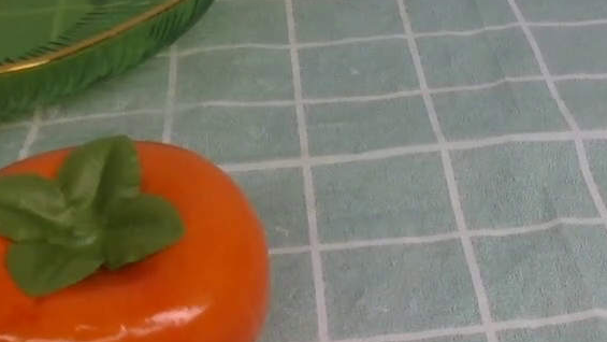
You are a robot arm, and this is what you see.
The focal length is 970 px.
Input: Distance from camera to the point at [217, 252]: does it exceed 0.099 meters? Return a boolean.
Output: true
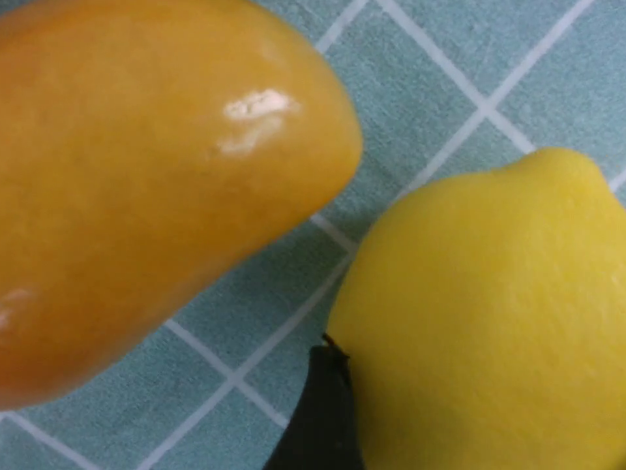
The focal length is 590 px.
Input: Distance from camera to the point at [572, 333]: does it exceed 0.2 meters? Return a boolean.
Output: false
